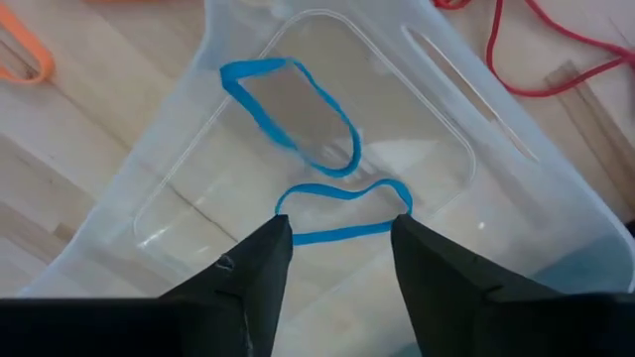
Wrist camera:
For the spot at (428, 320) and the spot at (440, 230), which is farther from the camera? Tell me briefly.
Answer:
That would be the spot at (440, 230).
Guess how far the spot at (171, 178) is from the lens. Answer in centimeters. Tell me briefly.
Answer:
Close to 18.2 centimeters.
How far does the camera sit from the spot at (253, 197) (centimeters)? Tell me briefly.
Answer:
18.0 centimeters, roughly.
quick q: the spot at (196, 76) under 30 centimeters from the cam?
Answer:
Yep
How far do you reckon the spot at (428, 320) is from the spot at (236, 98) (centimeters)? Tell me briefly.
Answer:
It's about 12.6 centimeters.
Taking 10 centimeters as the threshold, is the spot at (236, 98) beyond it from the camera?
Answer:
Yep
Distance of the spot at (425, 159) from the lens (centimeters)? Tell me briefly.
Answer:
The camera is 16.1 centimeters from the spot at (425, 159).
